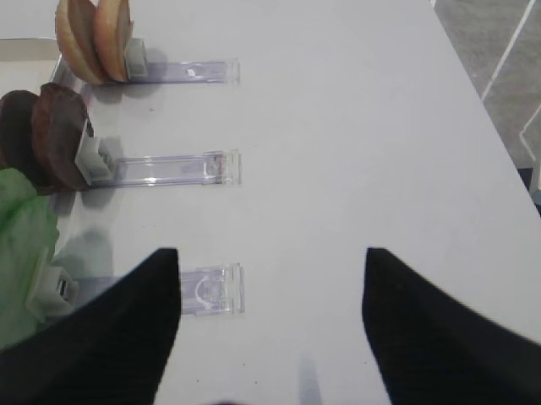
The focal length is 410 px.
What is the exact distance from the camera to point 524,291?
33.0cm

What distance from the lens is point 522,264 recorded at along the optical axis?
0.346 metres

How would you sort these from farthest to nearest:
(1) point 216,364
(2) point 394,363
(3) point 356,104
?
(3) point 356,104
(1) point 216,364
(2) point 394,363

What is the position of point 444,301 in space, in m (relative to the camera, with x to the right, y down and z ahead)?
(0.036, 0.024, 0.088)

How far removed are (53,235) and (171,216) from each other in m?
0.093

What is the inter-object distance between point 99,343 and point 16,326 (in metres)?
0.222

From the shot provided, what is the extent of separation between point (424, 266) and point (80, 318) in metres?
0.309

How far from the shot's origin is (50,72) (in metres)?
0.456

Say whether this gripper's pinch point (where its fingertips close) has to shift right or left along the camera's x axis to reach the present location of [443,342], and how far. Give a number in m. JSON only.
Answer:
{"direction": "right", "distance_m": 0.030}

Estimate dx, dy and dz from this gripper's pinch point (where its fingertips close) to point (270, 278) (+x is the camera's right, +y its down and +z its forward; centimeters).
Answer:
(-0.1, 4.4, 20.1)

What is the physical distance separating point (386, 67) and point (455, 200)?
0.642 feet

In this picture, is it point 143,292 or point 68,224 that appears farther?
point 68,224

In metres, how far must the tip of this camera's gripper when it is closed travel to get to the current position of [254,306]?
0.198

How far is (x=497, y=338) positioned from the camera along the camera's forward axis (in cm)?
7.2

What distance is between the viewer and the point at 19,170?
0.942ft

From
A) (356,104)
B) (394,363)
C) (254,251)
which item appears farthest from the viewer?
(356,104)

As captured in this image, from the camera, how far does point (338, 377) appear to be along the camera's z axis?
0.942ft

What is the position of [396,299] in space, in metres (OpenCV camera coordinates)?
(0.029, 0.025, 0.096)

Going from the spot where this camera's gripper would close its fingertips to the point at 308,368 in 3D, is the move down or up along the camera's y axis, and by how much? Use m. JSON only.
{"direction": "down", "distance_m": 0.099}

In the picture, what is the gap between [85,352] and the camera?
0.217 feet

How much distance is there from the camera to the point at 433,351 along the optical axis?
0.077m

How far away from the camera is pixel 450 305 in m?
0.087

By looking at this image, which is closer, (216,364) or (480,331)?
(480,331)

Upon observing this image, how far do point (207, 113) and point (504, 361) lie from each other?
399mm

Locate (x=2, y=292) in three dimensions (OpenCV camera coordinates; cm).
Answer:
(-14.8, 5.7, 22.9)

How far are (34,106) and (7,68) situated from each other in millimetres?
193

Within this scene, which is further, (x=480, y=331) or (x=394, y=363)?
(x=394, y=363)
